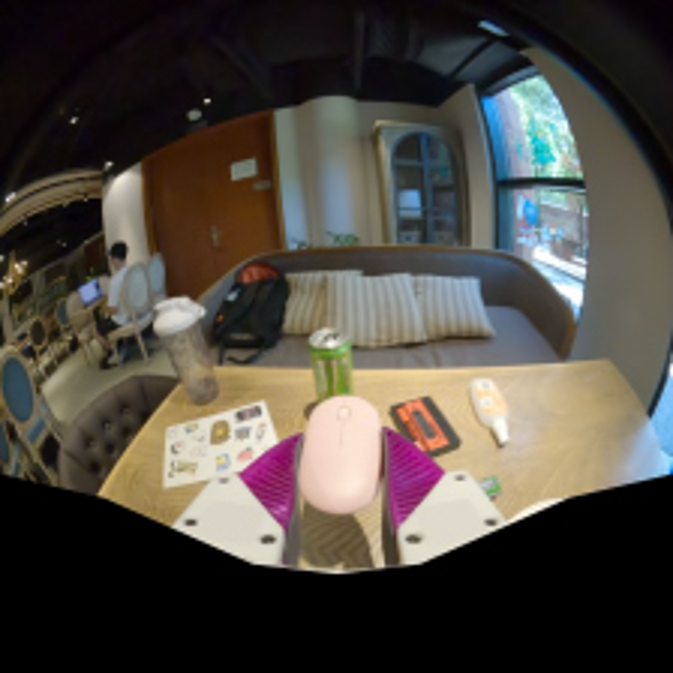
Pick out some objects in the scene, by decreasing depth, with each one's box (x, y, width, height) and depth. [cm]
1. small green object: [327, 231, 34, 15]; 219.8 cm
2. glass door cabinet: [376, 123, 93, 123]; 198.3 cm
3. striped pillow: [282, 270, 79, 63]; 126.3 cm
4. black backpack: [213, 261, 75, 103]; 121.9 cm
5. striped pillow: [327, 273, 100, 76]; 112.6 cm
6. striped pillow: [415, 276, 81, 64]; 107.0 cm
7. gray sofa: [198, 246, 376, 124]; 102.6 cm
8. white glue bottle: [469, 379, 39, 66]; 38.3 cm
9. sticker sheet: [162, 403, 117, 84]; 36.3 cm
10. green soda can: [309, 327, 43, 73]; 34.9 cm
11. small green object: [481, 475, 21, 24]; 24.7 cm

